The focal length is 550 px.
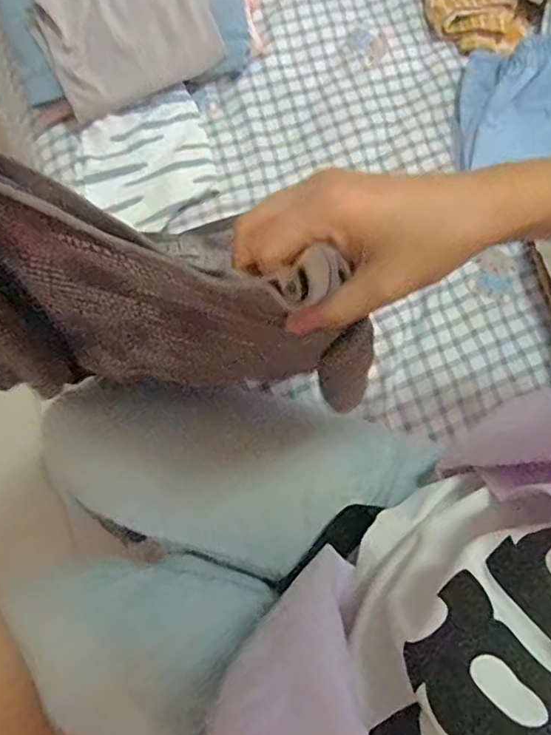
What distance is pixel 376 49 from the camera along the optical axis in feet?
2.07

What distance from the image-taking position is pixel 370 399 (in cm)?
52.3

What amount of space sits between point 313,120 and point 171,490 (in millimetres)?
420

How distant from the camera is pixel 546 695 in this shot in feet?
0.58

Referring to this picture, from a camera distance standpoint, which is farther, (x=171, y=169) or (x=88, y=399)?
(x=171, y=169)

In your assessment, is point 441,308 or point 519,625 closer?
point 519,625

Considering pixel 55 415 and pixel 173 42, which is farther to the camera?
pixel 173 42

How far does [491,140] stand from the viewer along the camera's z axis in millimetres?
582

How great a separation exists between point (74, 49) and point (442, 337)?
0.46m

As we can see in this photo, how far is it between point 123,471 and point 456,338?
1.103ft

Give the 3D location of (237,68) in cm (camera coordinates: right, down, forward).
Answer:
(-4.1, -32.9, 59.6)

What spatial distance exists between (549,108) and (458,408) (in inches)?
13.47

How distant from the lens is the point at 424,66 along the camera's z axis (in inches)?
25.00

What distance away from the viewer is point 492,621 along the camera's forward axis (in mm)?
205

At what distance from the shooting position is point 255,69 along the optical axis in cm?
60.9

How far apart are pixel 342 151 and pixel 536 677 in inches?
20.74

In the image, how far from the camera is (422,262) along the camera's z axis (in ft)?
0.72

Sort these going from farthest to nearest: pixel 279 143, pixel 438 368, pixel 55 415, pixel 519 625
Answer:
pixel 279 143
pixel 438 368
pixel 55 415
pixel 519 625

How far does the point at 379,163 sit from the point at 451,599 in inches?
19.65

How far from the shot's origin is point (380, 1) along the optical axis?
25.98 inches

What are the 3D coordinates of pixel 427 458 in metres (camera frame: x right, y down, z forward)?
(0.122, 0.072, 0.445)

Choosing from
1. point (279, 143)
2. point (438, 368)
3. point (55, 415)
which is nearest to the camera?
point (55, 415)

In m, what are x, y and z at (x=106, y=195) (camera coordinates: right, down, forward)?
(-0.170, -0.174, 0.556)
